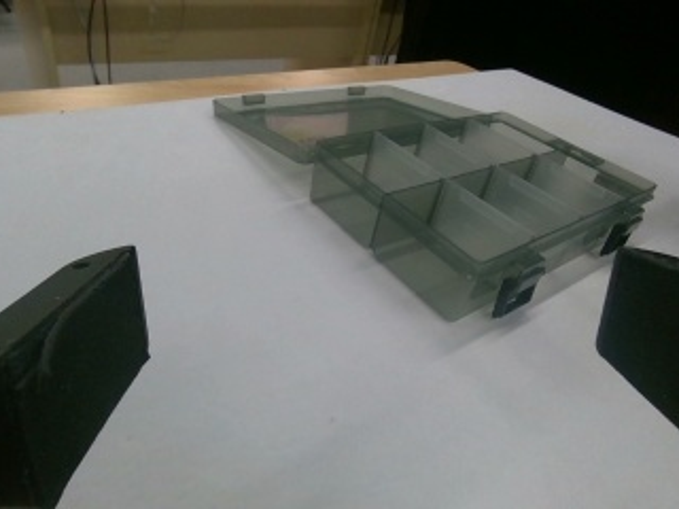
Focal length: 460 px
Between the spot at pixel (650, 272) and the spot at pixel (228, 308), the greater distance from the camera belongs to the spot at pixel (228, 308).
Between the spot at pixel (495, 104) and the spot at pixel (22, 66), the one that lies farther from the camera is the spot at pixel (22, 66).
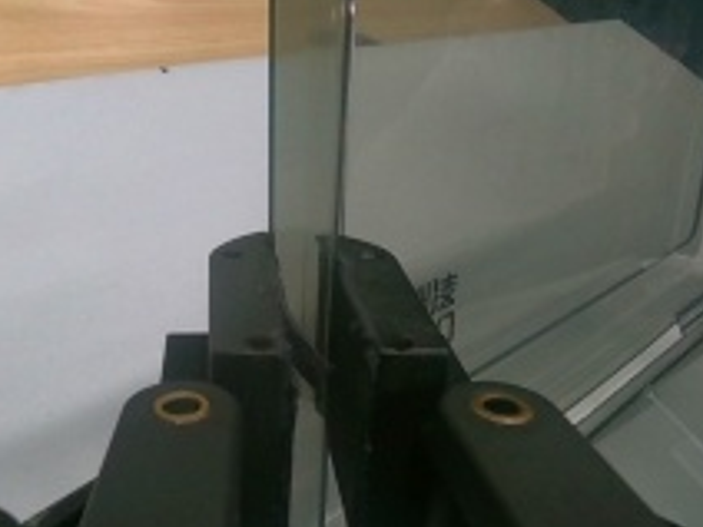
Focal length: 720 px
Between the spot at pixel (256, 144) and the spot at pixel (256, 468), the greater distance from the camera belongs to the spot at pixel (256, 144).
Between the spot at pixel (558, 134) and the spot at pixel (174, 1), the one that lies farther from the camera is the spot at pixel (174, 1).
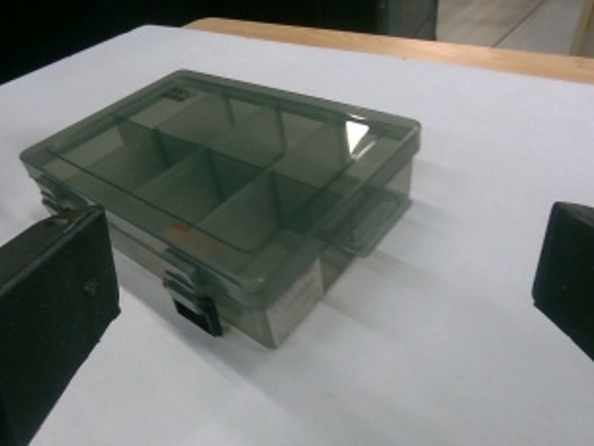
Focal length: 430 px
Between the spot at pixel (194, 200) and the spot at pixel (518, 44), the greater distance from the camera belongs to the spot at pixel (518, 44).
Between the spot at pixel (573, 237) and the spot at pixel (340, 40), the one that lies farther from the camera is the spot at pixel (340, 40).
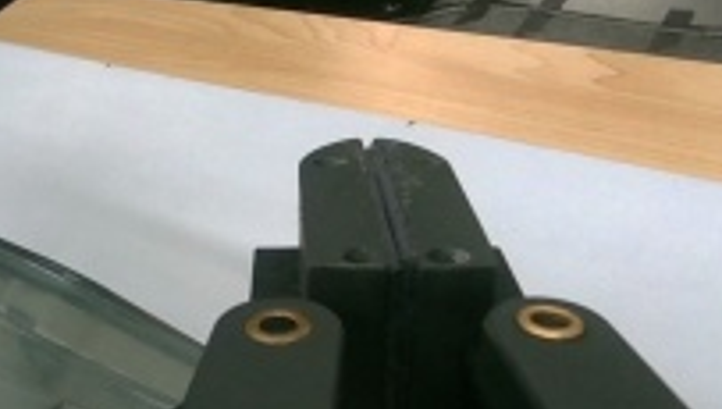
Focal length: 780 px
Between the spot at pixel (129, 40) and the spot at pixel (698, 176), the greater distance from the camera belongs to the spot at pixel (129, 40).
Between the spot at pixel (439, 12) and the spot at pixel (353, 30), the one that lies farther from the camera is the spot at pixel (439, 12).
